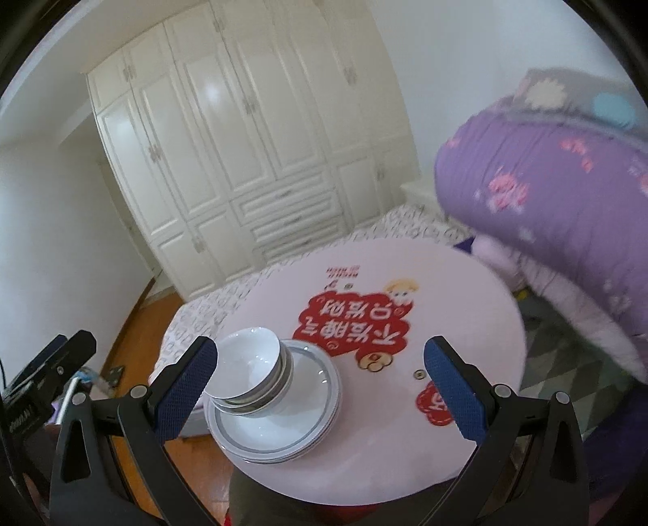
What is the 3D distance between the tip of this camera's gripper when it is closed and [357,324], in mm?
304

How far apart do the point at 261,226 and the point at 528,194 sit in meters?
1.753

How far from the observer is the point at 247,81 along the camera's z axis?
1345 millimetres

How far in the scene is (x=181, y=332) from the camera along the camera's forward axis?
1.260 meters

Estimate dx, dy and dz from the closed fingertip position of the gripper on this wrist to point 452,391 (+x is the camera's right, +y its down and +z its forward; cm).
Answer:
(5.1, 1.3, -5.0)

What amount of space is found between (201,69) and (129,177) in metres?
0.978

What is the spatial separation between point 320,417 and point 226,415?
0.152m

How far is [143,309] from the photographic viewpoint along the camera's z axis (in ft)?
7.684

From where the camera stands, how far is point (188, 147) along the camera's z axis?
57.85 inches

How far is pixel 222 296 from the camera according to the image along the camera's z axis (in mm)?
1487

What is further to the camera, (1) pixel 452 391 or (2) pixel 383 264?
(2) pixel 383 264

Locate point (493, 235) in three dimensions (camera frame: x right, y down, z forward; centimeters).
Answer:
(44.1, -8.0, 51.8)

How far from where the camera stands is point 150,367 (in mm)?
1489

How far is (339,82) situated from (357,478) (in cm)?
206.0

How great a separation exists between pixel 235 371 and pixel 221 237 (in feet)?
5.649

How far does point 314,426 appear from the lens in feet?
0.852

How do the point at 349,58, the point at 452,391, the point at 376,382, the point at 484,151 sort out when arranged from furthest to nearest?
the point at 349,58 > the point at 484,151 > the point at 376,382 > the point at 452,391

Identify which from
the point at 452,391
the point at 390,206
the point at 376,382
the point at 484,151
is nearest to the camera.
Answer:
the point at 452,391

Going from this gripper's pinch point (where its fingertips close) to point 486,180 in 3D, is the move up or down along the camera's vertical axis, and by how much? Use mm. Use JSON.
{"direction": "up", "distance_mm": 246}

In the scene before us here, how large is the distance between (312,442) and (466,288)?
35.8 centimetres

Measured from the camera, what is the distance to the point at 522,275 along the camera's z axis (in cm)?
52.2

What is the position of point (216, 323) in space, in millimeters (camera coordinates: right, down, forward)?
(-561, 307, 1252)

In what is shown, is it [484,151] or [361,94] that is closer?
[484,151]

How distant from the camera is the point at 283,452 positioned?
0.741ft

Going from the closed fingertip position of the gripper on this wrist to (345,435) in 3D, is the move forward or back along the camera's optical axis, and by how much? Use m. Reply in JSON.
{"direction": "forward", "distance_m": 0.130}

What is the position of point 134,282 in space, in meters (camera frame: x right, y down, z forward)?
(-2.385, 0.194, 2.556)

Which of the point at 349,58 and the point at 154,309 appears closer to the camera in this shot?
the point at 349,58
